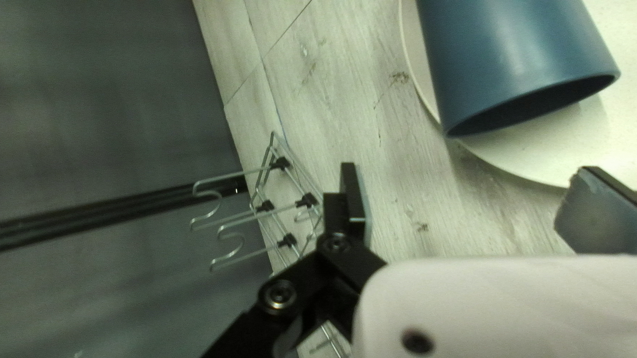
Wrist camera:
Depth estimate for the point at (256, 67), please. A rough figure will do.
51 centimeters.

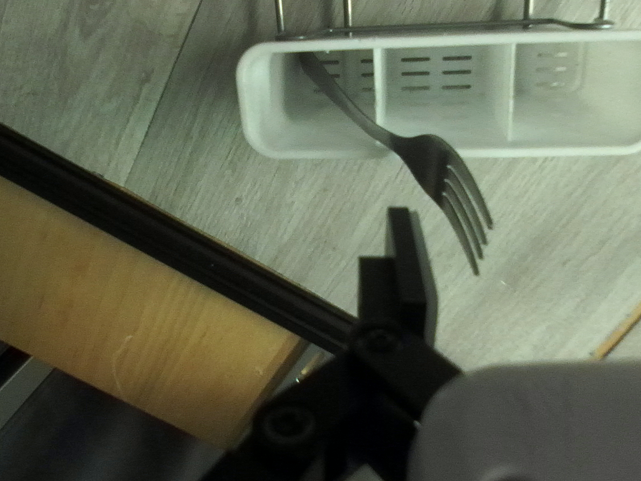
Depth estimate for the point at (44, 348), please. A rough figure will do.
42 centimeters.

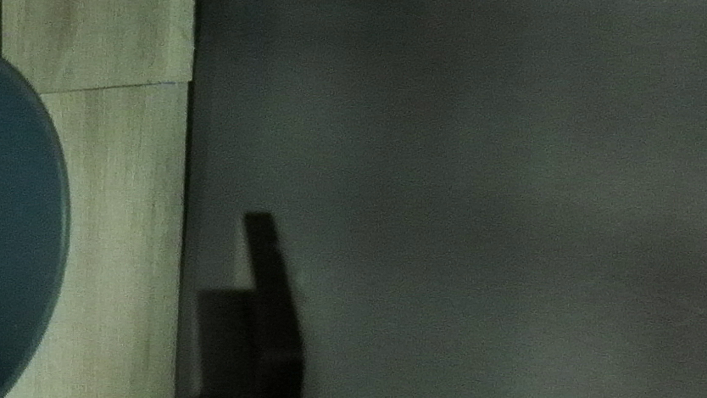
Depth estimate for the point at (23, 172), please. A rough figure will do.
21 centimeters.

